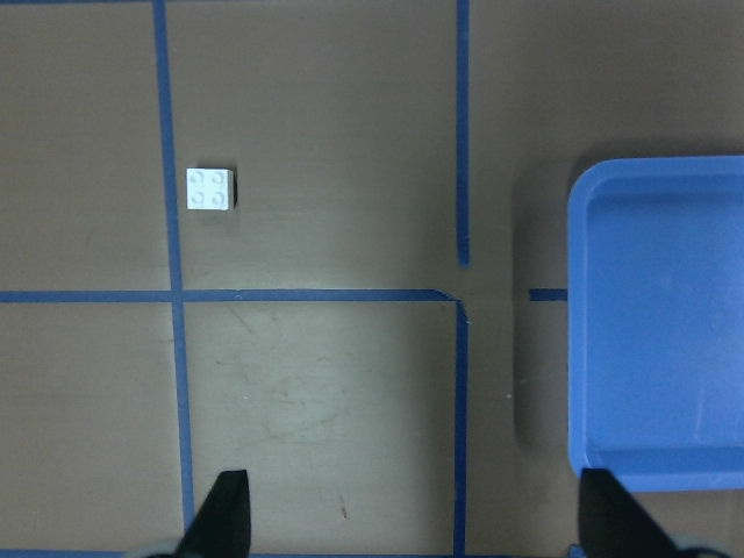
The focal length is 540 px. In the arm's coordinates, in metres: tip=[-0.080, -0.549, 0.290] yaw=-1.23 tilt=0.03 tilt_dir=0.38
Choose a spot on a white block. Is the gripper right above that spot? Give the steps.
White block: at (210, 186)
Going straight down, the gripper lands at: (392, 317)
Offset right in the picture ≈ -0.145 m
Offset up in the picture ≈ 0.113 m
Picture right, in the arm's axes = (cos(yaw), sin(yaw)) = (cos(-1.23), sin(-1.23)) = (0.334, -0.942)
Picture up, in the arm's axes = (-sin(yaw), cos(yaw)) = (0.942, 0.334)
Move = offset right × picture right + offset up × picture up = -0.145 × (0.334, -0.942) + 0.113 × (0.942, 0.334) = (0.058, 0.174) m
Target = tip + move = (-0.080, -0.549) + (0.058, 0.174) = (-0.022, -0.375) m
Length of the move = √(0.058² + 0.174²) = 0.183 m
Lined up (within 0.02 m)? 0.183 ≥ 0.02, so no
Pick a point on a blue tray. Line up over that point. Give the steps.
Blue tray: at (655, 223)
Going straight down, the gripper lands at: (392, 317)
Offset right in the picture ≈ 0.219 m
Offset up in the picture ≈ 0.075 m
Picture right, in the arm's axes = (cos(yaw), sin(yaw)) = (cos(-1.23), sin(-1.23)) = (0.334, -0.942)
Picture up, in the arm's axes = (-sin(yaw), cos(yaw)) = (0.942, 0.334)
Move = offset right × picture right + offset up × picture up = 0.219 × (0.334, -0.942) + 0.075 × (0.942, 0.334) = (0.144, -0.181) m
Target = tip + move = (-0.080, -0.549) + (0.144, -0.181) = (0.064, -0.730) m
Length of the move = √(0.144² + (-0.181)²) = 0.231 m
Already lined up (within 0.02 m)? 0.231 ≥ 0.02, so no
